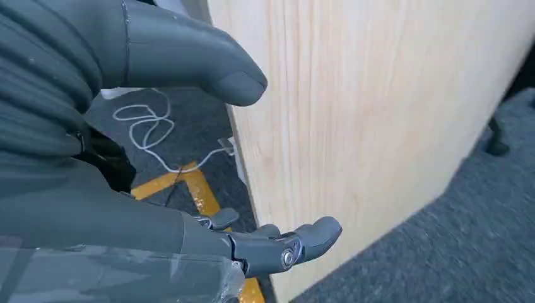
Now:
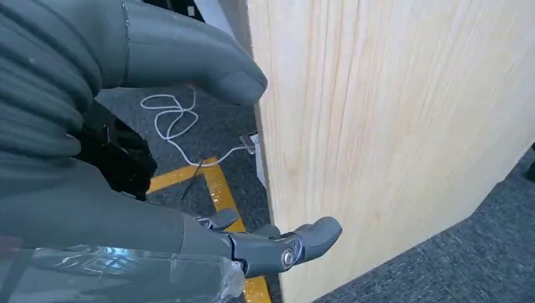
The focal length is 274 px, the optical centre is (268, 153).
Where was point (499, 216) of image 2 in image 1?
[469, 190]
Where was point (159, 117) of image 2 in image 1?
[134, 128]
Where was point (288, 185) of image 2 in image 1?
[265, 174]
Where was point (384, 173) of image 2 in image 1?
[356, 156]
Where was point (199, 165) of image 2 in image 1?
[179, 171]
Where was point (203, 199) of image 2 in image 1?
[186, 204]
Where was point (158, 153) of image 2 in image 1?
[136, 162]
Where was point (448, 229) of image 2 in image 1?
[423, 207]
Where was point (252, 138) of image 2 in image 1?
[229, 140]
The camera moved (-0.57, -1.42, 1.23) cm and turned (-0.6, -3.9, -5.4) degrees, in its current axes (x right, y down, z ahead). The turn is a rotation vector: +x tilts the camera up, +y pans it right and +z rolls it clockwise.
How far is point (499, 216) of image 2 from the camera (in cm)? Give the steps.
Same point in image 1: (469, 190)
Lens distortion: small
Without the rotation = (469, 190) rotated by (0.6, 3.9, 5.4) degrees = (494, 210)
Disparity in y = 210 − 216 = -6 px, too small to triangulate
Estimated depth ≈ 73.5 cm
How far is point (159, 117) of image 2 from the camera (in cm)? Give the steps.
Same point in image 1: (134, 128)
Lens distortion: small
Without the rotation = (134, 128) rotated by (0.6, 3.9, 5.4) degrees = (159, 115)
Disparity in y = 115 − 117 = -2 px, too small to triangulate
Estimated depth ≈ 112.5 cm
